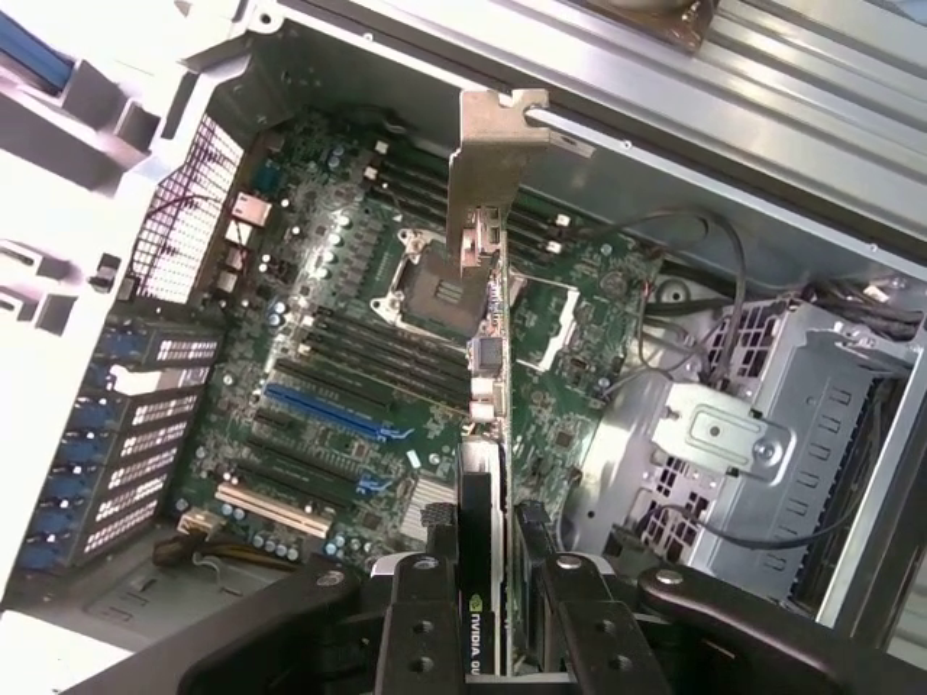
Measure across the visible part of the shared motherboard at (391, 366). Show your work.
Actual size ≈ 28.9 cm
Opposite edges: (226, 307), (590, 438)
Apparent size = √((590 − 226)² + (438 − 307)²) = 387 px
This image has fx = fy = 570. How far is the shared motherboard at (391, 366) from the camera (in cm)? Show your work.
Depth = focal length × actual size ÷ apparent size = 570 × 28.9 ÷ 387 = 42.6 cm
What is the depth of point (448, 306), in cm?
42.6
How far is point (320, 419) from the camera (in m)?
0.425
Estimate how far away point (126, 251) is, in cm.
27.4
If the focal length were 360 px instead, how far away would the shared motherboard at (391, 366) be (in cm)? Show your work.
Depth = focal length × actual size ÷ apparent size = 360 × 28.9 ÷ 387 = 26.9 cm
